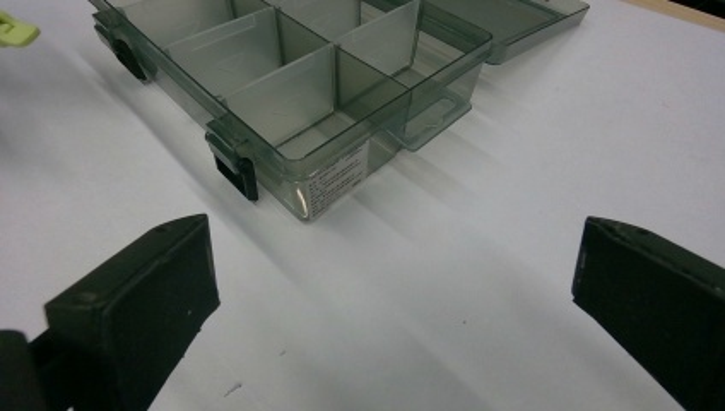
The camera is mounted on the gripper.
For the spot at 50,254 versus the spot at 554,105, the deeper object is the spot at 554,105.
From where the picture was taken, the spot at 195,184 is about 0.177 meters away.
In camera coordinates, the spot at 488,149 has a depth of 0.197 meters.
The camera sees the spot at 318,257 at a depth of 0.156 meters.
In this image, the depth of the spot at 216,43 is roughly 0.187 meters.
The spot at 666,48 sits 0.258 meters from the camera.
distance from the spot at 488,149 to the spot at 318,257 is roughly 0.107 meters
